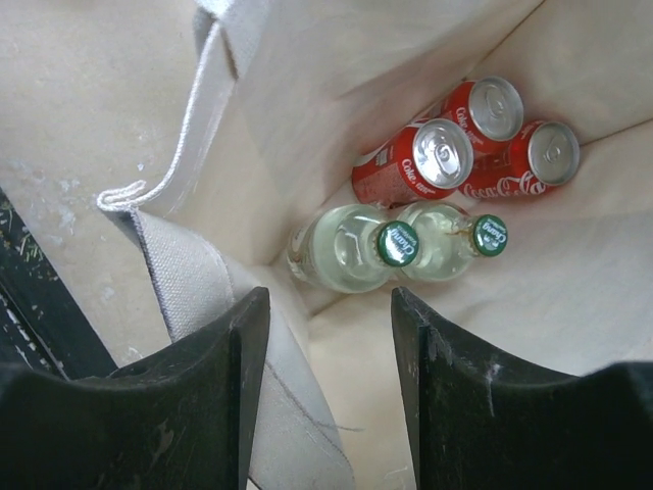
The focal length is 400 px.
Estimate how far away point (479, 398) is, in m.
0.061
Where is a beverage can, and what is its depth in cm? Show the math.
Location: (486, 106)
Edges: (458, 86), (510, 138)
Apparent size = √((510 - 458)² + (138 - 86)²) = 74 px
Physical size ≈ 6.1 cm
Depth = focal length · physical size / apparent size = 400 · 6.1 / 74 = 33.0 cm
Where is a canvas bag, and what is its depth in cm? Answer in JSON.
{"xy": [304, 84], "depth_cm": 26.2}
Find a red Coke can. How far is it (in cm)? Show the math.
Location: (541, 160)
Edges: (486, 197), (572, 134)
Apparent size = √((572 - 486)² + (197 - 134)²) = 107 px
Physical size ≈ 9.4 cm
Depth = focal length · physical size / apparent size = 400 · 9.4 / 107 = 35.1 cm
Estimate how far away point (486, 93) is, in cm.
32.3
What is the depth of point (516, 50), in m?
0.324
